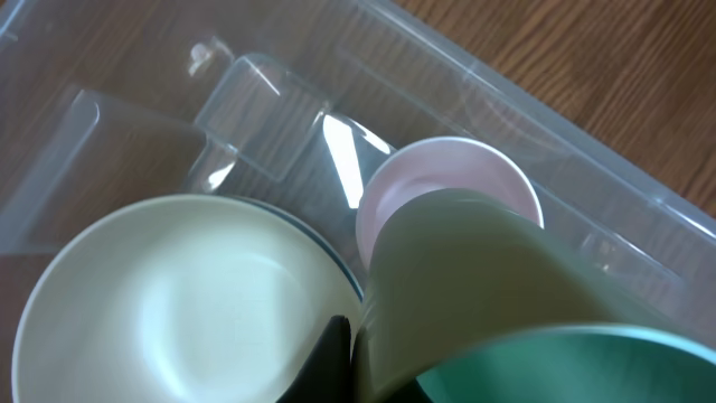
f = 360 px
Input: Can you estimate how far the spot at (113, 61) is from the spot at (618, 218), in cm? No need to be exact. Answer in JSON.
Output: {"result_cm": 39}
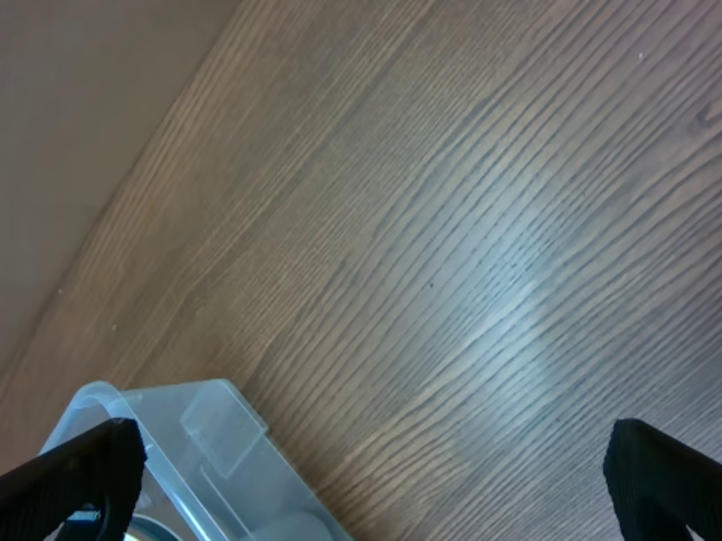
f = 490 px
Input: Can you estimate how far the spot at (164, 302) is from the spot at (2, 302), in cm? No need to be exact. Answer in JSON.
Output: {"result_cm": 20}
